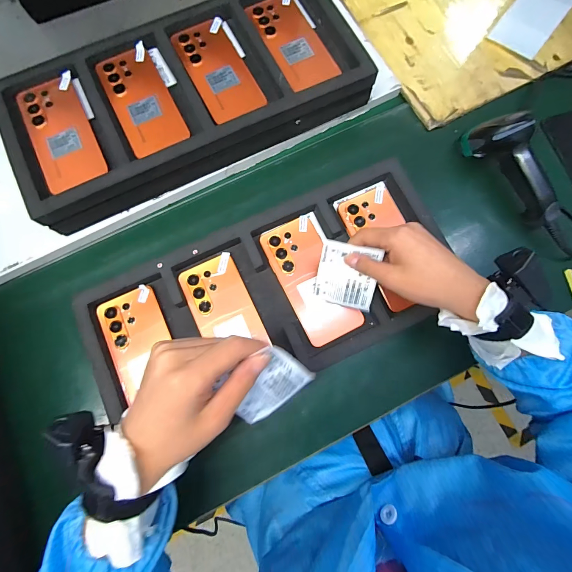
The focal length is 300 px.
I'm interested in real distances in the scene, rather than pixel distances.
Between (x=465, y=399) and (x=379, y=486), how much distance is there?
36.47 inches

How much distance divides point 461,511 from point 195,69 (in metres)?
0.619

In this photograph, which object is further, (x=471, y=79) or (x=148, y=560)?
(x=471, y=79)

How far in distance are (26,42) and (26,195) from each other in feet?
1.125

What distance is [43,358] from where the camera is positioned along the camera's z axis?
40.0 cm

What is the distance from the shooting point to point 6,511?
12.97 inches

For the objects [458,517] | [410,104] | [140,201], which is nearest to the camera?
[458,517]

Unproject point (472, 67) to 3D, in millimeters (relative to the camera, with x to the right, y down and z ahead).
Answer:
(305, -358, 490)

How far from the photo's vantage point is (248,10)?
1.435ft

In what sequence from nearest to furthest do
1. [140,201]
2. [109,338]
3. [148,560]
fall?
[148,560]
[109,338]
[140,201]

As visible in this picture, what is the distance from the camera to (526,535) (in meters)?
0.242

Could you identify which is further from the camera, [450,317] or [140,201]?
[140,201]

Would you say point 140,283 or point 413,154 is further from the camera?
point 413,154

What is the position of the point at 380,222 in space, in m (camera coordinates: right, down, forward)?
(0.132, -0.089, 0.418)

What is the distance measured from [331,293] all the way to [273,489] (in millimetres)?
341

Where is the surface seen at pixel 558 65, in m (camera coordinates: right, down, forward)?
(0.443, -0.359, 0.487)

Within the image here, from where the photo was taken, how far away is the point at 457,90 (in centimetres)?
47.5

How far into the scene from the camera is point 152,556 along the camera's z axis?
0.262m

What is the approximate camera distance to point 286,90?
40.0cm

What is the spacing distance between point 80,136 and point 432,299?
1.577ft

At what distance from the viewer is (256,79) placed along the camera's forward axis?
420mm

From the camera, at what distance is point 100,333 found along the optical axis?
38.4 cm

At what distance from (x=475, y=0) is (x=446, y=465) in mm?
745
